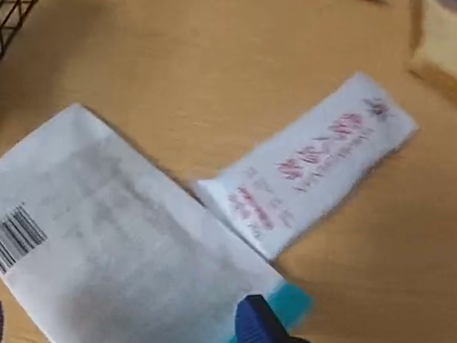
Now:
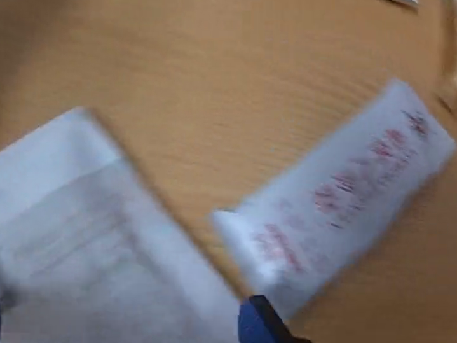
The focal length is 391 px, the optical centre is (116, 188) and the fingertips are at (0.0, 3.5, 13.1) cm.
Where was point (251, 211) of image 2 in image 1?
[227, 178]
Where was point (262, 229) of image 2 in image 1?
[236, 192]
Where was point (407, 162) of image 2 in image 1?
[364, 138]
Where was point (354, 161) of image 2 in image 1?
[316, 139]
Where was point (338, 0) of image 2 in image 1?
[316, 2]
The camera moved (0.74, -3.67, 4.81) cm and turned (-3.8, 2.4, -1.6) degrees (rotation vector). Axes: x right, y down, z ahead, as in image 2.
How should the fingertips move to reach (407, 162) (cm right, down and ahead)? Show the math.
Same point in image 1: (364, 138)
Lens distortion: too large to triangulate
Depth ≈ 14.8 cm
Right of the camera ≈ 13.8 cm
Down from the camera ≈ -1.3 cm
Offset = (right, down, depth) − fingertips = (13.8, -1.3, 14.8) − (0.0, 3.5, 13.1) = (13.8, -4.8, 1.7) cm
If I closed now, would that point be between the fingertips? no
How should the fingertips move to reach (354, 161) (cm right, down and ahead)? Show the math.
Same point in image 1: (316, 139)
Lens distortion: too large to triangulate
Depth ≈ 14.5 cm
Right of the camera ≈ 10.2 cm
Down from the camera ≈ -1.1 cm
Offset = (right, down, depth) − fingertips = (10.2, -1.1, 14.5) − (0.0, 3.5, 13.1) = (10.2, -4.6, 1.4) cm
If I closed now, would that point be between the fingertips? no
